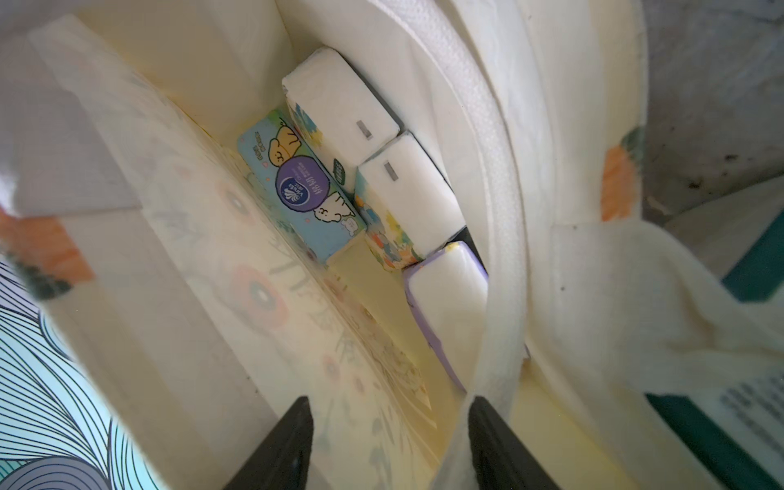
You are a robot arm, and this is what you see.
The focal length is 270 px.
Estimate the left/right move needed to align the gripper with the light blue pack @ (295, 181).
0.085 metres left
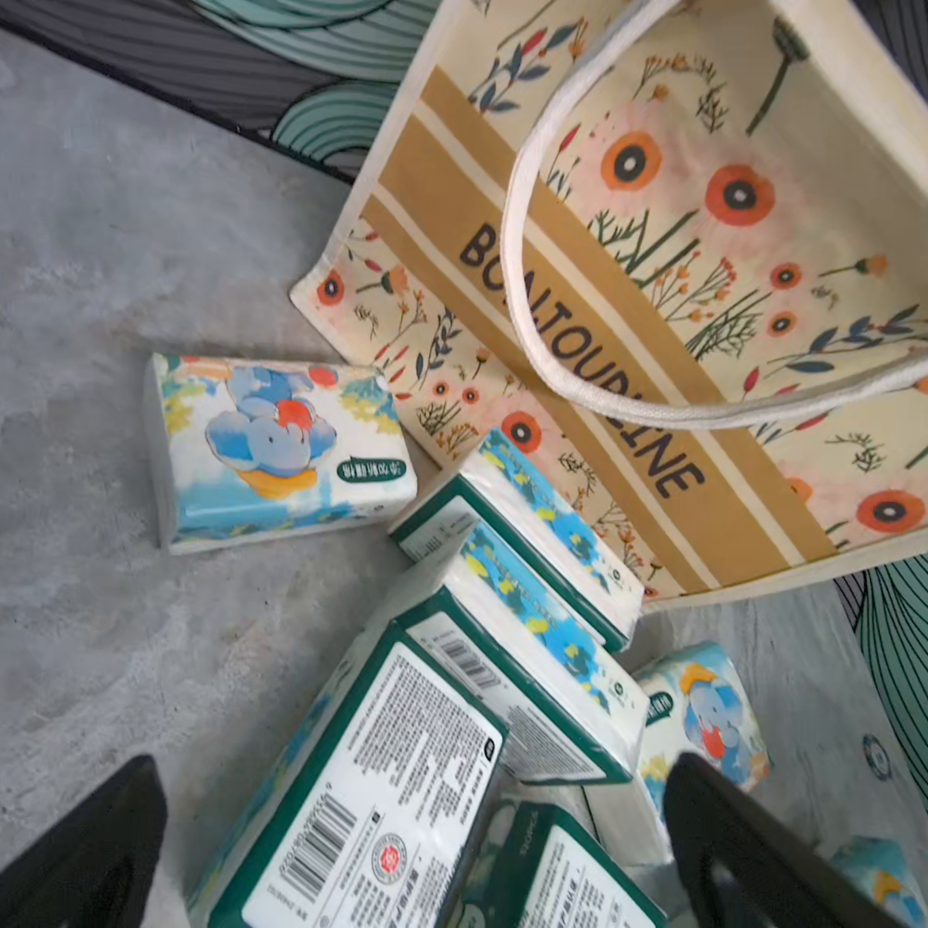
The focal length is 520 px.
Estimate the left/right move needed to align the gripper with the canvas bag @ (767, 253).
0.171 metres right
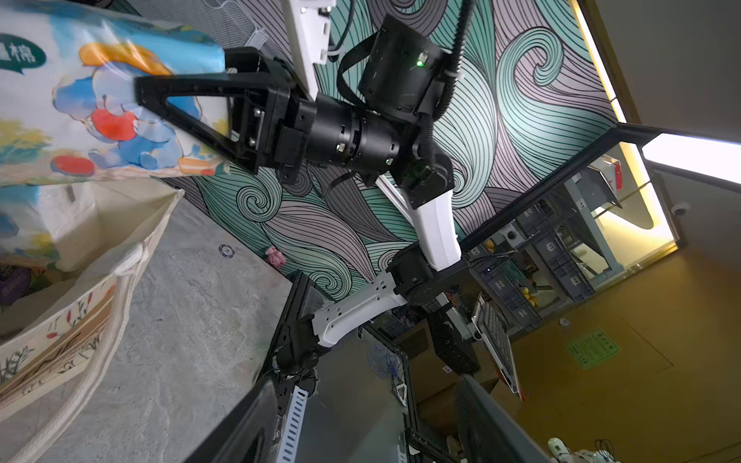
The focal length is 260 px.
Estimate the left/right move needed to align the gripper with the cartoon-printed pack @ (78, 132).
0.171 metres left
